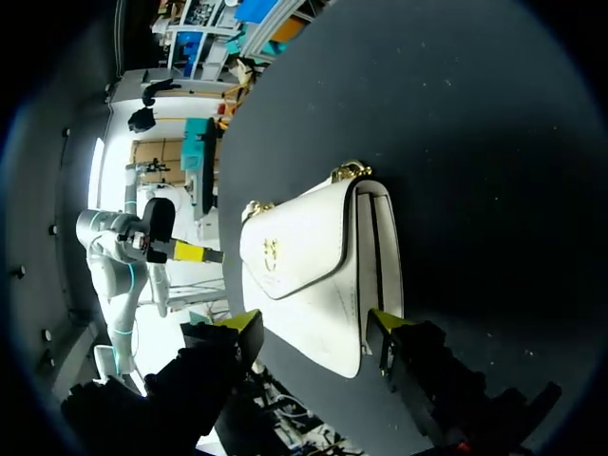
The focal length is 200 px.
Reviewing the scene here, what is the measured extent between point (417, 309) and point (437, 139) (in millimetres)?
121

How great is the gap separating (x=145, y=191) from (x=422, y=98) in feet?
7.826

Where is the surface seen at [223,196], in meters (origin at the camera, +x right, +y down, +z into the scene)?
(-0.296, -0.130, 0.597)

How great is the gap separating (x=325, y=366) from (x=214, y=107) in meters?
3.815

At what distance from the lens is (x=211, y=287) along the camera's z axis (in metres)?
1.774

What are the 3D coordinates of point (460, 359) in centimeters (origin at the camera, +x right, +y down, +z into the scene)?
(10.4, 8.8, 9.5)

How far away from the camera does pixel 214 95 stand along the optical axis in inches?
94.80

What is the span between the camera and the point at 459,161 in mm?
96

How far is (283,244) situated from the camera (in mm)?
167

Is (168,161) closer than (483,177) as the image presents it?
No

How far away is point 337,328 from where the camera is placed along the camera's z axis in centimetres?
12.3

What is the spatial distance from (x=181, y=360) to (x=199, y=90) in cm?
369.8

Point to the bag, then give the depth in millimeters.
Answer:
(313, 271), 134 millimeters

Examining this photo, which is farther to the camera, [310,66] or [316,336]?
[310,66]

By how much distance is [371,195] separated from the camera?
131 mm

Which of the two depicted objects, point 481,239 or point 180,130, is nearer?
point 481,239

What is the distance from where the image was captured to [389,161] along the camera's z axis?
14.0 cm

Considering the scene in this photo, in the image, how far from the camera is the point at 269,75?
1.001 feet
